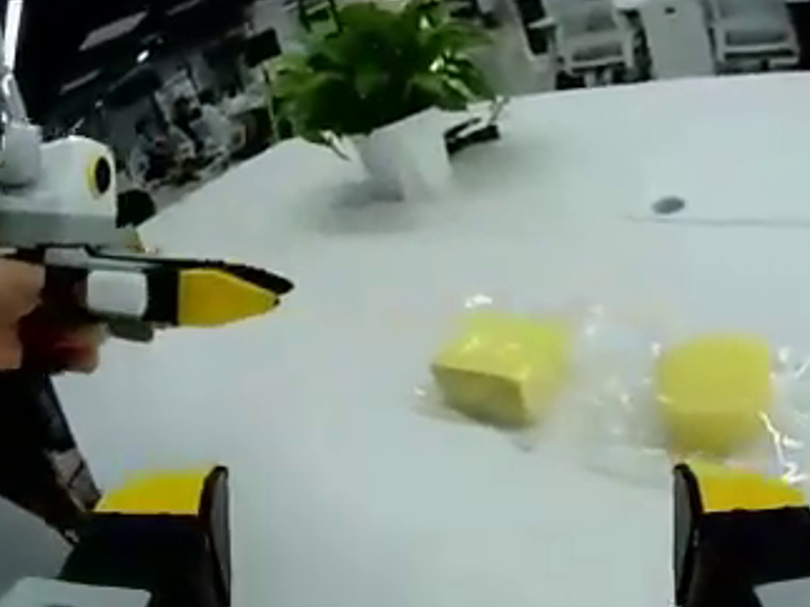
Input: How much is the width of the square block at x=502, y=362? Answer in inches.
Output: 3.9
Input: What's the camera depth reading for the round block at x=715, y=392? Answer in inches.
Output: 10.7
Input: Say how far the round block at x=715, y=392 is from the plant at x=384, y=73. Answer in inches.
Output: 24.7
